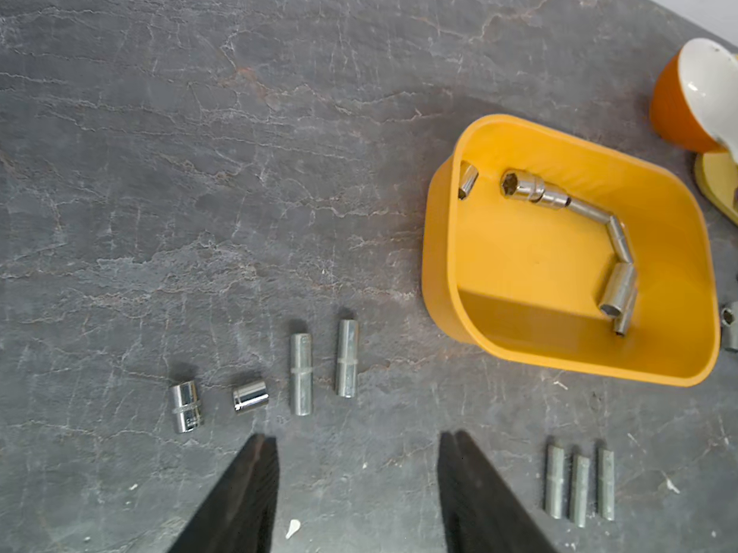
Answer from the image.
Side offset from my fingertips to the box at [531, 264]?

right: 15.3cm

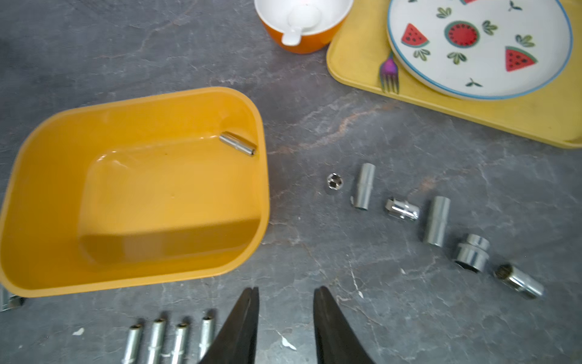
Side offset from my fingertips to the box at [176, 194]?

left: 13.2cm

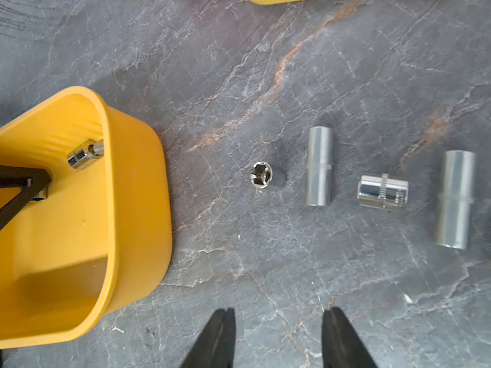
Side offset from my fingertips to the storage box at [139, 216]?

left: 9.7cm

